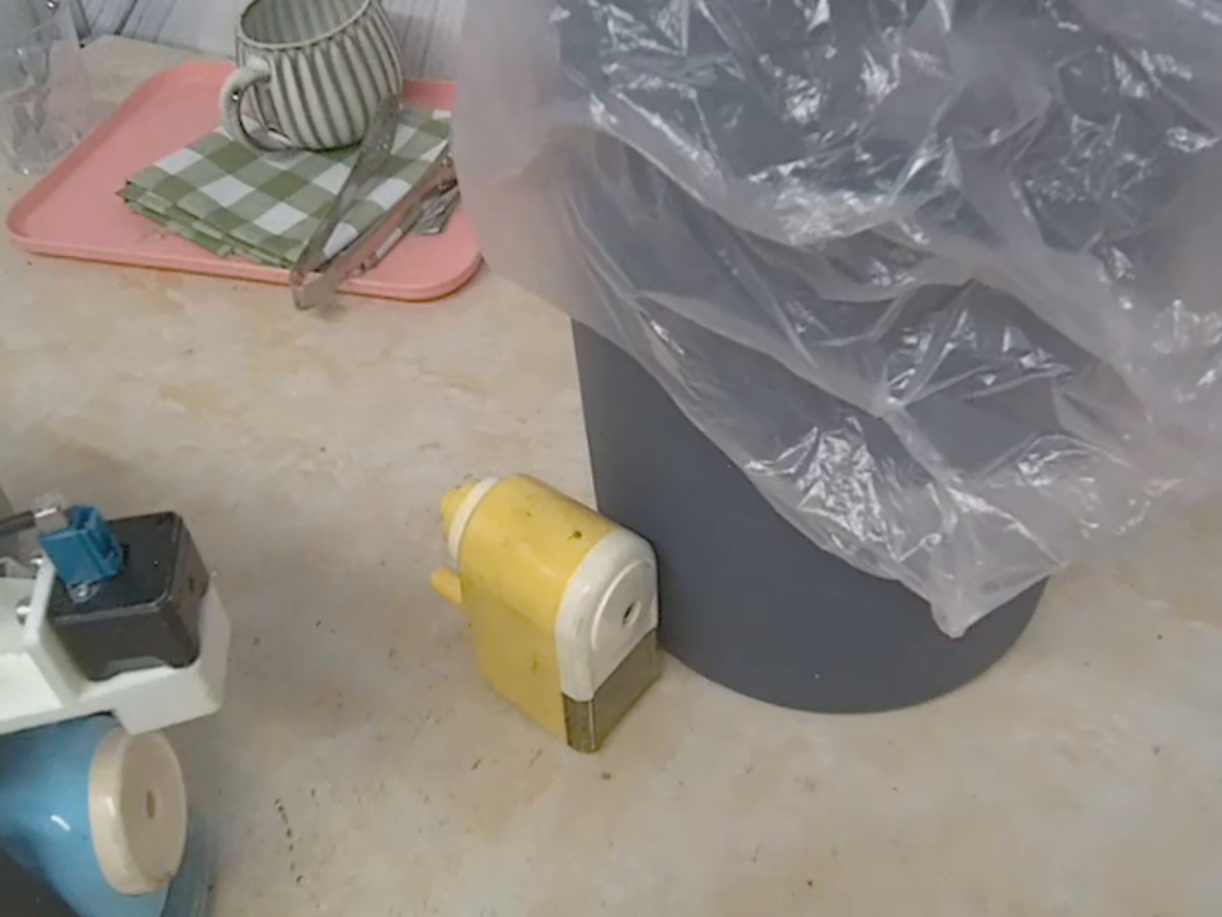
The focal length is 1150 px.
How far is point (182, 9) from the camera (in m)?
0.875
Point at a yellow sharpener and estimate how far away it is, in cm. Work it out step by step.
Pixel: (555, 572)
Opposite edges: (442, 523), (652, 676)
Apparent size = √((652 − 442)² + (676 − 523)²) = 260 px
Actual size ≈ 9.2 cm
Depth = focal length × actual size ÷ apparent size = 1150 × 9.2 ÷ 260 = 40.7 cm
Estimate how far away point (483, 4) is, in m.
0.270
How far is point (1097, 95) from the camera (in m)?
0.222
